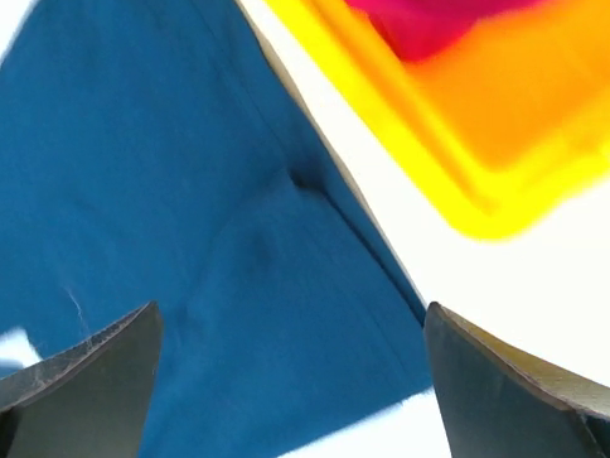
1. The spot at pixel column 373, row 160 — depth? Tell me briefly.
Roughly 24.1 cm.
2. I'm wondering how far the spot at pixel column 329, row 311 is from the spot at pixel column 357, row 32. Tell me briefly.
Straight line: 14.2 cm.
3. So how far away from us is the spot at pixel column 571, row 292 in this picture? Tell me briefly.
Looks like 22.2 cm.
